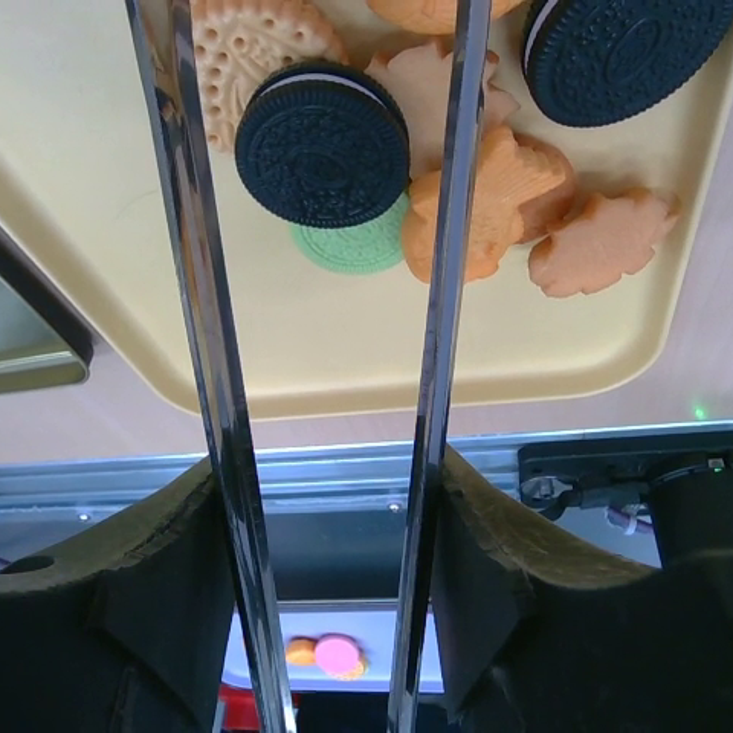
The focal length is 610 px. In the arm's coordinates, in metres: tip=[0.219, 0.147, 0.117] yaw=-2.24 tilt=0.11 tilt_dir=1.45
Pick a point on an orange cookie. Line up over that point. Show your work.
Orange cookie: pixel (585, 255)
Going straight down, the gripper lands at: (362, 226)
Error right in the picture ≈ 0.071 m
Error up in the picture ≈ 0.001 m
Picture right, in the arm's axes = (cos(yaw), sin(yaw)) = (cos(-2.24), sin(-2.24)) = (-0.620, -0.784)
Picture up, in the arm's axes = (-sin(yaw), cos(yaw)) = (0.784, -0.620)
Move = error right * picture right + error up * picture up = 0.071 * (-0.620, -0.784) + 0.001 * (0.784, -0.620) = (-0.043, -0.056) m
New position = tip + move = (0.219, 0.147) + (-0.043, -0.056) = (0.176, 0.091) m
Distance to move = sqrt((-0.043)^2 + (-0.056)^2) = 0.071 m
Lined up before moving (within 0.02 m)? 0.071 >= 0.02, so no
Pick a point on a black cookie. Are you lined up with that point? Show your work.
Black cookie: pixel (602, 60)
Going straight down, the gripper lands at: (362, 226)
Error right in the picture ≈ 0.056 m
Error up in the picture ≈ 0.063 m
Picture right, in the arm's axes = (cos(yaw), sin(yaw)) = (cos(-2.24), sin(-2.24)) = (-0.620, -0.784)
Picture up, in the arm's axes = (-sin(yaw), cos(yaw)) = (0.784, -0.620)
Move = error right * picture right + error up * picture up = 0.056 * (-0.620, -0.784) + 0.063 * (0.784, -0.620) = (0.015, -0.083) m
New position = tip + move = (0.219, 0.147) + (0.015, -0.083) = (0.234, 0.064) m
Distance to move = sqrt(0.015^2 + (-0.083)^2) = 0.084 m
Lined up (within 0.02 m)? 0.084 >= 0.02, so no
